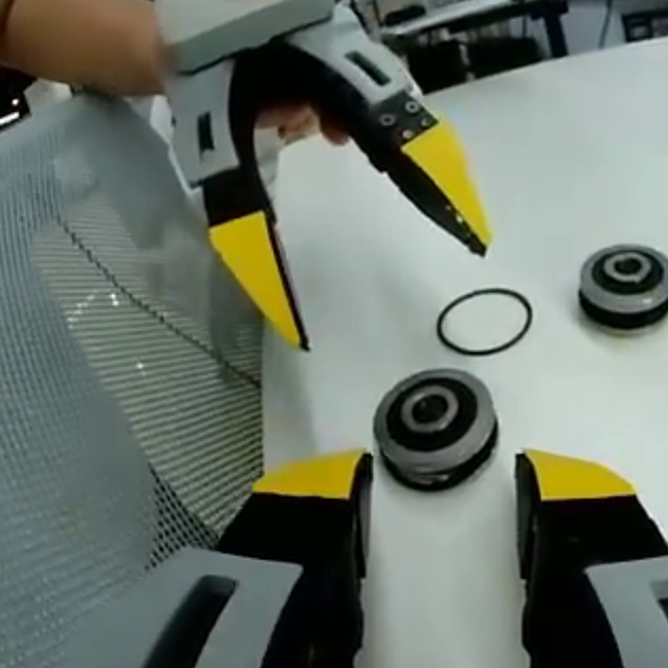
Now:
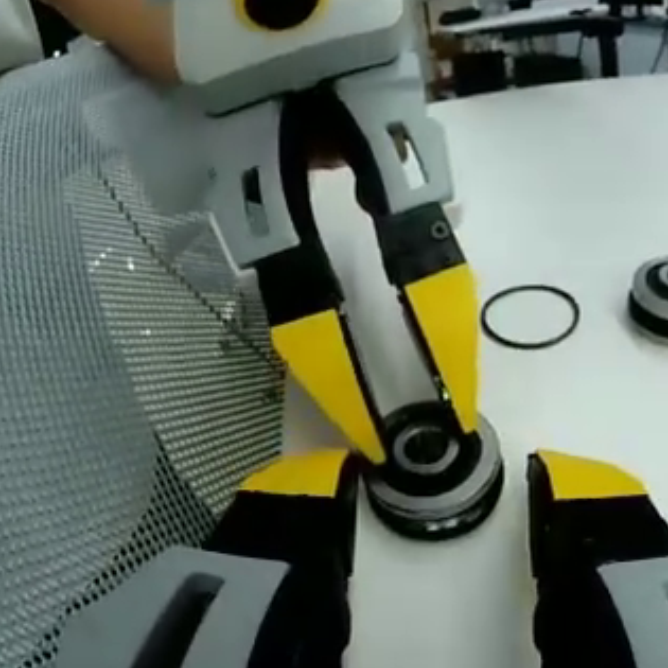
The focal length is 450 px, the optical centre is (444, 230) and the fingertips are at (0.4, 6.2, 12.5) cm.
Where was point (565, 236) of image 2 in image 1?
[518, 235]
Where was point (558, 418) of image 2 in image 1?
[522, 418]
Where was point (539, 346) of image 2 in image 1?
[496, 350]
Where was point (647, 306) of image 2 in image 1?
[596, 301]
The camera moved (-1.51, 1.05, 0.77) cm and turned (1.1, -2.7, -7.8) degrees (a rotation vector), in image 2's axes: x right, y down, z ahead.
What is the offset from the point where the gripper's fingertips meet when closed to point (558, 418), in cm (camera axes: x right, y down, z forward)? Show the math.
In image 1: (522, 418)
Lens distortion: too large to triangulate
Estimated depth ≈ 14.0 cm
Right of the camera ≈ 3.9 cm
Down from the camera ≈ 6.4 cm
Offset = (right, down, depth) − fingertips = (3.9, 6.4, 14.0) − (0.4, 6.2, 12.5) = (3.5, 0.2, 1.5) cm
Between the fingers? maybe
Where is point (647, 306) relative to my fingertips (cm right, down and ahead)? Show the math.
In image 1: (596, 301)
Lens distortion: too large to triangulate
Estimated depth ≈ 16.1 cm
Right of the camera ≈ 7.9 cm
Down from the camera ≈ 3.0 cm
Offset = (right, down, depth) − fingertips = (7.9, 3.0, 16.1) − (0.4, 6.2, 12.5) = (7.5, -3.2, 3.6) cm
Between the fingers? no
